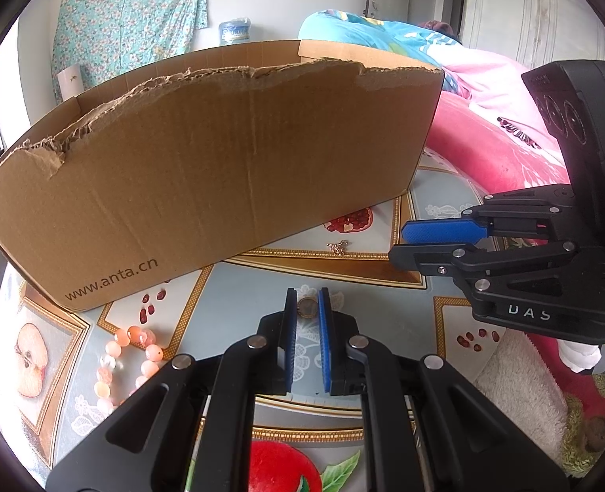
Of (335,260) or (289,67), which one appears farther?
(335,260)

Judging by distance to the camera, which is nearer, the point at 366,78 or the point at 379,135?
the point at 366,78

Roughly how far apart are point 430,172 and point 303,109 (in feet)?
0.59

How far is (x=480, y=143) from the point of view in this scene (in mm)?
248

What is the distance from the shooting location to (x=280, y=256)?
15.4 cm

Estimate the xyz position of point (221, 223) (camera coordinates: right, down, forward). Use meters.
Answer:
(-0.044, -0.012, 0.126)

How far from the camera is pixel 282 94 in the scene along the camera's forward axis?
0.289 ft

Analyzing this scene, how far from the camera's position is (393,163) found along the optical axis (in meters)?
0.16

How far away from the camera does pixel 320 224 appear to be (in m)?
0.17

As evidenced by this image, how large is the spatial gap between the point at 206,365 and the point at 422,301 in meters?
0.12

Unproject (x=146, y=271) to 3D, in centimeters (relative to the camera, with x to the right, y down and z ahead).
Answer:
(-9.2, 1.6, 12.2)

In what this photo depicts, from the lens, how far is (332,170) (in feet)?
0.45

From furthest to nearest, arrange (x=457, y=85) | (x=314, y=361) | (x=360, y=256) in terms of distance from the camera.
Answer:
1. (x=457, y=85)
2. (x=360, y=256)
3. (x=314, y=361)

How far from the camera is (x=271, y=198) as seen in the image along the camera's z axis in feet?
0.43

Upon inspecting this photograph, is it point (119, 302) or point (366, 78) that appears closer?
point (366, 78)

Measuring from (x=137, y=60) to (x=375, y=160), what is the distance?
2.14 m

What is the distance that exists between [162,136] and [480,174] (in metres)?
0.34

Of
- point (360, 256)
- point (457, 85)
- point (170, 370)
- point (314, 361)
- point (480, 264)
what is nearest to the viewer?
point (170, 370)

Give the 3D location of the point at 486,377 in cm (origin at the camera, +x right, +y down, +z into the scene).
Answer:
(10.7, 7.9, 9.7)

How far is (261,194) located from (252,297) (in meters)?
0.06

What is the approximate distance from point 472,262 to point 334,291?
7.8 centimetres

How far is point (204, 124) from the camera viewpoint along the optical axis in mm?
82

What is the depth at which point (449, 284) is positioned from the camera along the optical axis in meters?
0.14
